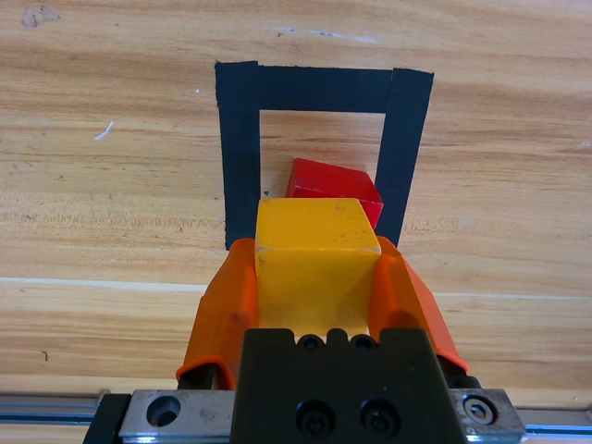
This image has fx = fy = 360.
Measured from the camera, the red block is 6.6 inches away.
